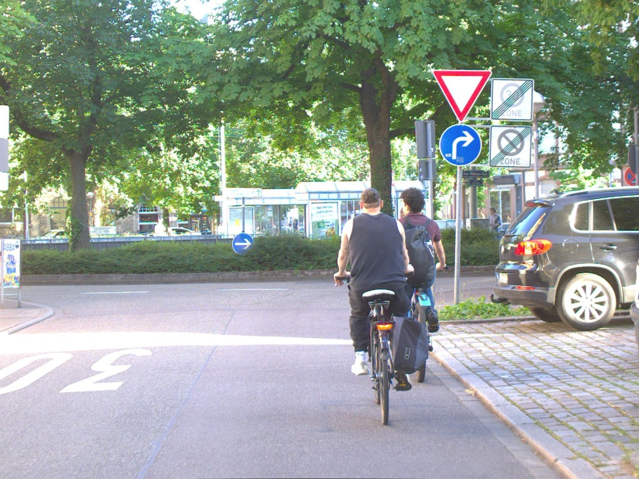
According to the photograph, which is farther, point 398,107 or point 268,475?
point 398,107

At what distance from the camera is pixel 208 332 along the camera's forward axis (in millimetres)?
18139

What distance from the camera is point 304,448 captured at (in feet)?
29.6

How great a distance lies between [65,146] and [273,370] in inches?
1167

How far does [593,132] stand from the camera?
127ft

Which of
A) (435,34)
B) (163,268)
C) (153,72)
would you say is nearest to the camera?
(435,34)

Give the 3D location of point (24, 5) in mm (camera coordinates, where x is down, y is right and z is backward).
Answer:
(-5317, -6729, -31175)

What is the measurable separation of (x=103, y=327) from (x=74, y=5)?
19486mm

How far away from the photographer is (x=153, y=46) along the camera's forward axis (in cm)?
3698

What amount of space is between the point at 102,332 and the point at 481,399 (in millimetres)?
8735

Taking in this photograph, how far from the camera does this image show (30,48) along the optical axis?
36578 mm

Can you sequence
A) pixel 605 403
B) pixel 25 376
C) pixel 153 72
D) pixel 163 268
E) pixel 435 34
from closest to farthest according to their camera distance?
1. pixel 605 403
2. pixel 25 376
3. pixel 435 34
4. pixel 163 268
5. pixel 153 72

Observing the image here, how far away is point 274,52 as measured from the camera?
34.2m

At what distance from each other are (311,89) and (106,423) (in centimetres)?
2806

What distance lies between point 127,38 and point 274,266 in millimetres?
7014

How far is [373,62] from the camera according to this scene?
117 feet

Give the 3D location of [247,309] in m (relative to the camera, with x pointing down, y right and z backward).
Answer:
(1.15, -1.19, -22.59)

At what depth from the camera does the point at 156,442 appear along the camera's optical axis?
9299mm

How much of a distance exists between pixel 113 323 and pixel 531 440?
11969 mm

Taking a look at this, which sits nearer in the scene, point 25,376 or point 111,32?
point 25,376

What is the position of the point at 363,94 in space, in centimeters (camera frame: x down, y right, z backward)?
(-416, 128, -3949)

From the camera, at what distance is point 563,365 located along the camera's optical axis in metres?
13.1

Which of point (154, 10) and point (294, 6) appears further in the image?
point (154, 10)
